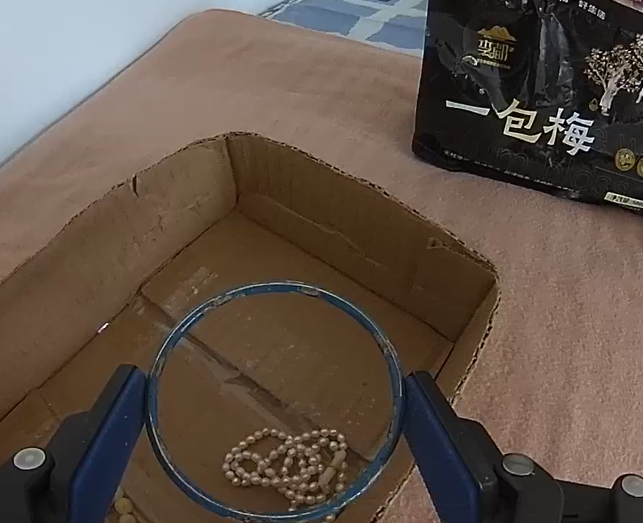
- Is the spot at pixel 114,168 or the spot at pixel 266,508 the nearer one?
- the spot at pixel 266,508
- Work out which of the spot at pixel 515,321 and the spot at pixel 350,104 is closer to the camera.
- the spot at pixel 515,321
- Which is more close to camera, the spot at pixel 194,470 or the spot at pixel 477,46?
- the spot at pixel 194,470
